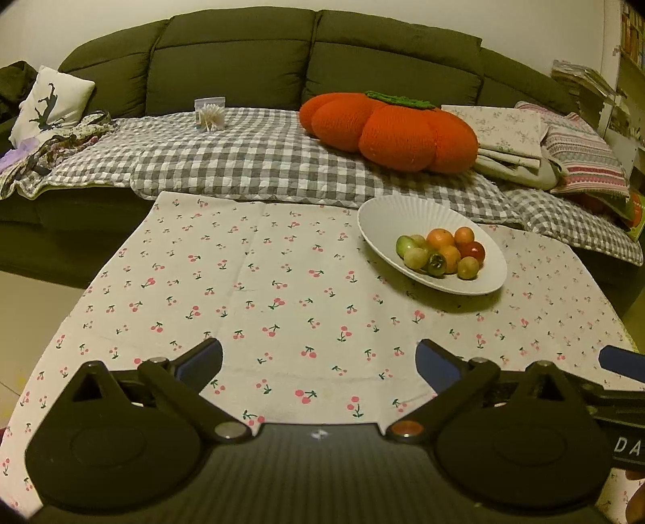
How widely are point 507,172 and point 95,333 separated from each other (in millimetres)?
801

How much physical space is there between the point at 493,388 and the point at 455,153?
46.8cm

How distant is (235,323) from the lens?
0.276 m

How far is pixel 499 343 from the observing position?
0.911 feet

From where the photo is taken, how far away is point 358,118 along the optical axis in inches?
17.21

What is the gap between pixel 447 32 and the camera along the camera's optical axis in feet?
2.352

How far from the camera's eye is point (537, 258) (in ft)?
1.377

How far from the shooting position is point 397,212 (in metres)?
0.416

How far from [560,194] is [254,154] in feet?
2.365

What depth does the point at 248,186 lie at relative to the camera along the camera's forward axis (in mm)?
445

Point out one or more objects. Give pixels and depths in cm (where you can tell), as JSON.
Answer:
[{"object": "white ribbed plate", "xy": [387, 218], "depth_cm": 40.2}, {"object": "small clear box", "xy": [210, 113]}, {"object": "grey checked cover", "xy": [242, 157], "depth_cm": 45.6}, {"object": "dark green sofa", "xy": [242, 53], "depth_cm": 75.3}, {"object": "orange pumpkin cushion", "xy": [387, 129], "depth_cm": 42.2}, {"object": "cherry-print tablecloth", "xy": [262, 290], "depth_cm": 31.5}]

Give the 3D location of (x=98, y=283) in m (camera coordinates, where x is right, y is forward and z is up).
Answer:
(-0.262, 0.288, -0.015)

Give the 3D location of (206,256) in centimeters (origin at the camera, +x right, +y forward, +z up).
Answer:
(-13.5, 34.7, 1.7)

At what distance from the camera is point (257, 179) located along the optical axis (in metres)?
0.447

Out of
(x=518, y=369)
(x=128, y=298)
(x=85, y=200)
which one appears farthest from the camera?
(x=85, y=200)

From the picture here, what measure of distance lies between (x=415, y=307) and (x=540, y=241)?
1.130 ft

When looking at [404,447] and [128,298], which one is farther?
[128,298]

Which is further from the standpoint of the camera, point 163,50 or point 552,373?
point 163,50
